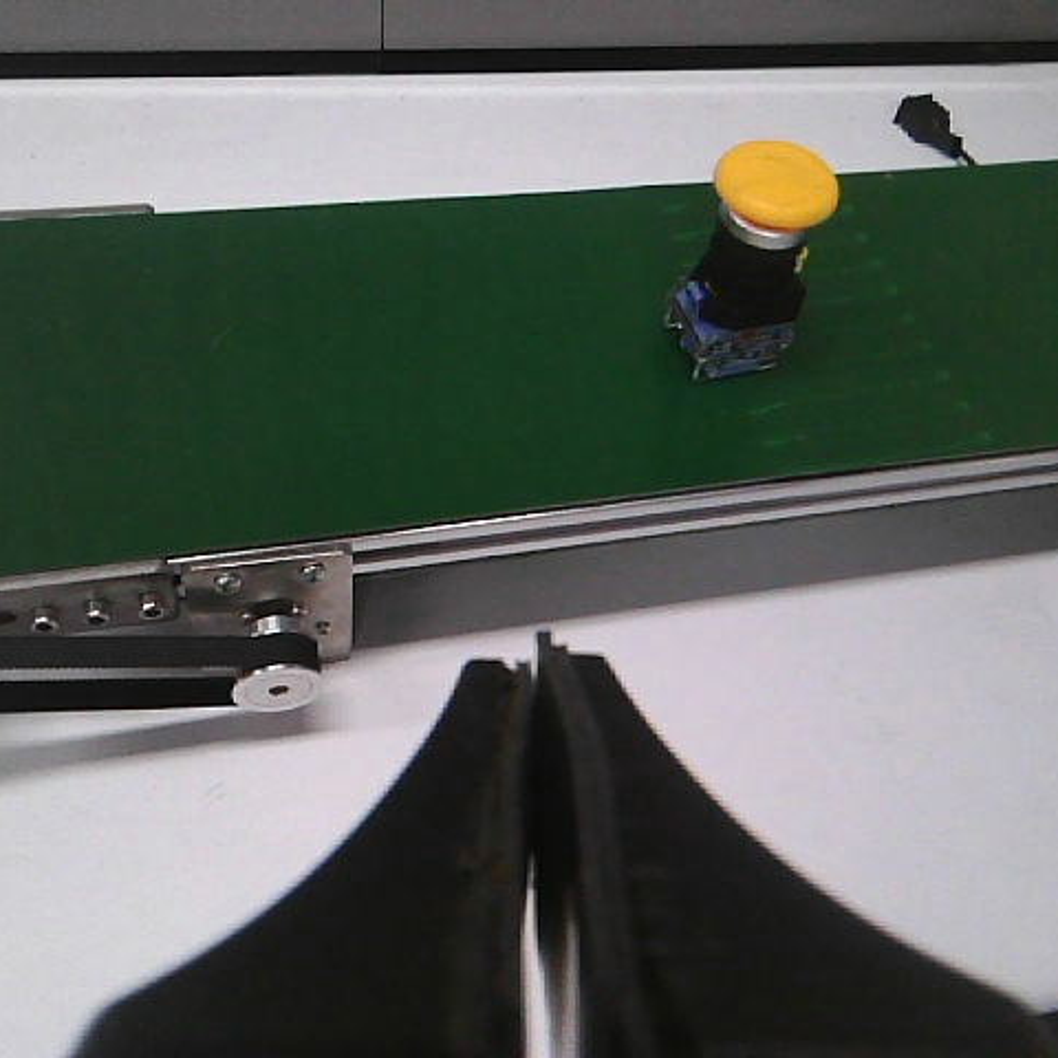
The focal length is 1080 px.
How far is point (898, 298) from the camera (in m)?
0.411
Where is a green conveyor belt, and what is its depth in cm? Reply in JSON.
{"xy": [137, 386], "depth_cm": 34.8}
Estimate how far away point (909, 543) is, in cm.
42.9
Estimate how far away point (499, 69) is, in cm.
59.2
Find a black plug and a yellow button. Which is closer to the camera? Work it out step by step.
Black plug: pixel (920, 115), depth ≈ 59.0 cm
Yellow button: pixel (774, 181), depth ≈ 32.5 cm
Comparison: 32.5 < 59.0
Closer to the camera: yellow button
